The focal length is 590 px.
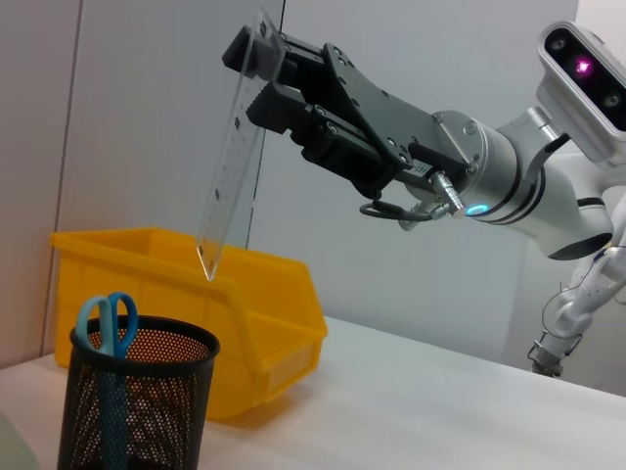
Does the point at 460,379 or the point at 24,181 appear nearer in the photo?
the point at 24,181

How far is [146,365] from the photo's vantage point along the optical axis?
30.5 cm

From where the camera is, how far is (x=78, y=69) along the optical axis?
53.2 cm

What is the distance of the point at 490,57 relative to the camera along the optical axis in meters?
0.800

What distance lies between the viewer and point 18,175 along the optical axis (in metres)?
0.495

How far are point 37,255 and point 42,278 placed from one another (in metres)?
0.024

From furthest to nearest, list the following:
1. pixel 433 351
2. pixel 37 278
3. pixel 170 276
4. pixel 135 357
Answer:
pixel 433 351 → pixel 37 278 → pixel 170 276 → pixel 135 357

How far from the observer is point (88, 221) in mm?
583

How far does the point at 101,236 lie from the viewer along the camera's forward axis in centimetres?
56.0

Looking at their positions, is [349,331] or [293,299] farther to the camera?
[349,331]

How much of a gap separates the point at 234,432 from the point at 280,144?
520 millimetres

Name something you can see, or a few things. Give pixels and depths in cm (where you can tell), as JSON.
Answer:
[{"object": "clear ruler", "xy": [227, 177]}, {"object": "pen holder", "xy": [137, 412], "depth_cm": 31.3}]

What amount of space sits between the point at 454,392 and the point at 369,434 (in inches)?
6.77

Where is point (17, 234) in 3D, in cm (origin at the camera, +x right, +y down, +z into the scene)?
(-24.3, -0.3, 50.6)

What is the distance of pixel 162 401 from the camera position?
316mm

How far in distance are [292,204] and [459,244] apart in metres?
0.251

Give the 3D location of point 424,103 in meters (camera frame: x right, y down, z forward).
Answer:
(0.165, -0.187, 0.830)

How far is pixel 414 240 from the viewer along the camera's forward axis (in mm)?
849
